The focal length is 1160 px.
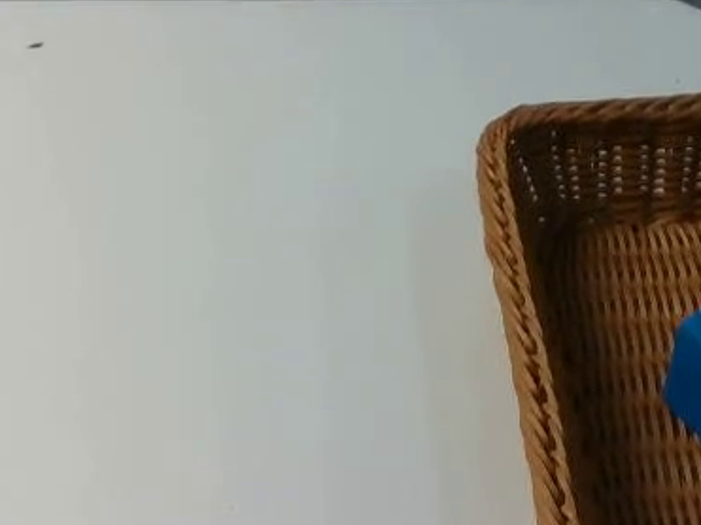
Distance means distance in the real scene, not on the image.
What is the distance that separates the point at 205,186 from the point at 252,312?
0.106 metres

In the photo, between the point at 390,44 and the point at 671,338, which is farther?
the point at 390,44

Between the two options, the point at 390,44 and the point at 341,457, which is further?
the point at 390,44

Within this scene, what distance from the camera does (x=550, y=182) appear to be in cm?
59.7

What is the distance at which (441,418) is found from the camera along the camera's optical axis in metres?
0.531

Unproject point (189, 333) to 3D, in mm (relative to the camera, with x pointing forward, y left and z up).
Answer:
(577, 80, -35)

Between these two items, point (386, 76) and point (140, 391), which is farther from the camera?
point (386, 76)

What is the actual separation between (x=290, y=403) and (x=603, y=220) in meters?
0.195

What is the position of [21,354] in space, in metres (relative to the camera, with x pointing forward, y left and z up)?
(0.572, 0.160, -0.045)

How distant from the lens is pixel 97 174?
670mm

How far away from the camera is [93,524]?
49.8cm

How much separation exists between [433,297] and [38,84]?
309 millimetres

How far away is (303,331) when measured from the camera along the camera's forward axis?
57.5 cm

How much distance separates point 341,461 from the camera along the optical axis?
1.691ft

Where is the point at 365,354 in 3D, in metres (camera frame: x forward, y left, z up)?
(0.562, -0.007, -0.045)

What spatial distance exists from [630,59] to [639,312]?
230mm

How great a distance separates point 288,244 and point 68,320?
12.0 cm

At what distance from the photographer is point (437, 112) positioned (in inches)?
27.56

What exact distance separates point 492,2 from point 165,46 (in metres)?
0.219

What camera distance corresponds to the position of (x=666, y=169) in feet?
1.957

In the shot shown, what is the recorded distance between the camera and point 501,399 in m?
0.537
